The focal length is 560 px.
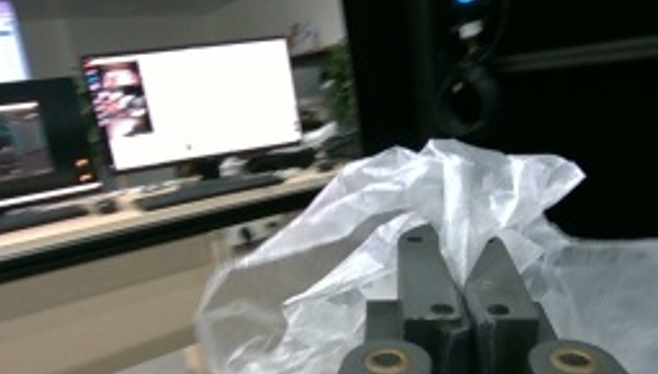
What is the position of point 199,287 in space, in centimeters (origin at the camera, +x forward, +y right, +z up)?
(174.3, -38.6, -30.8)

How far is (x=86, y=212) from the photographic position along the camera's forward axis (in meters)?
1.68

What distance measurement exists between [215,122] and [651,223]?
1.37m

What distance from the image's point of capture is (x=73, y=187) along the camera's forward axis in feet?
6.17

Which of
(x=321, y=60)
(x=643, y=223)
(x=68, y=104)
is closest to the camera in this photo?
(x=643, y=223)

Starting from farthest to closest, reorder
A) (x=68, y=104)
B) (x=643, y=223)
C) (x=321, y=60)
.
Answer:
(x=321, y=60), (x=68, y=104), (x=643, y=223)

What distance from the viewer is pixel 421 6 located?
1.42 metres

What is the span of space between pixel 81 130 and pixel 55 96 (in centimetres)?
11.8

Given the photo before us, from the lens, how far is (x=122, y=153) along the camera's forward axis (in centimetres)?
188.4

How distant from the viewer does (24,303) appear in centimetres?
148.5

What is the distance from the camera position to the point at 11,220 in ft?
5.48

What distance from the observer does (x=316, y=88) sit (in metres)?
5.00

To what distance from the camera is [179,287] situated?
1.71m

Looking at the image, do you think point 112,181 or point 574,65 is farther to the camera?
point 112,181

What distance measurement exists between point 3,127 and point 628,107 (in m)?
1.70

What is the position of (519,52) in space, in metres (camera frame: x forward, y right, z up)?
(1.381, 0.479, 0.336)

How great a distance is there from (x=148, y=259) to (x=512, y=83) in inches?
43.42

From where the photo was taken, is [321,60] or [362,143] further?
[321,60]

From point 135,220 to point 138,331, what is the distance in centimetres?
34.6

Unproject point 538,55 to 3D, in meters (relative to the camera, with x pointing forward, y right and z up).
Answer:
(1.305, 0.497, 0.313)

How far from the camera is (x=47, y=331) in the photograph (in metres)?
1.52

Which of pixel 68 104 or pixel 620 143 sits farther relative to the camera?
pixel 68 104

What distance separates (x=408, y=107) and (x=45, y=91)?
110.5cm
